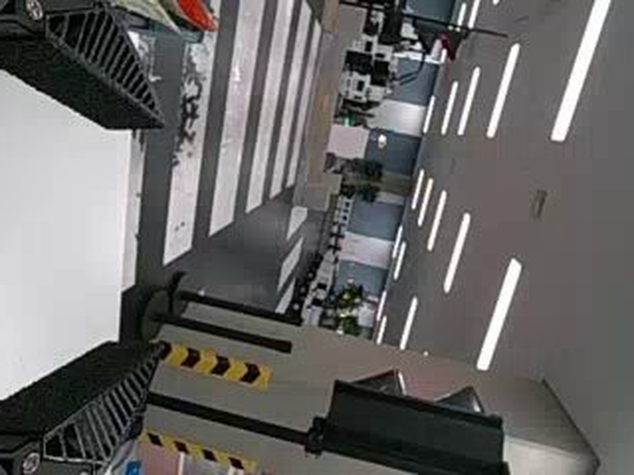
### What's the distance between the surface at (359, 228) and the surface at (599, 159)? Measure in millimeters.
12671 millimeters.

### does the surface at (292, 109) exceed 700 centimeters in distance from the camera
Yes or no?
No.

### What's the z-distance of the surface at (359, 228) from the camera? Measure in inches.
620 inches.

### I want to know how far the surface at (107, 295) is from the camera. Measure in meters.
0.70 meters.

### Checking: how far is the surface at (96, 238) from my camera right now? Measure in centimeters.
63 centimeters.

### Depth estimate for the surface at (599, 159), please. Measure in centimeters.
309 centimeters.

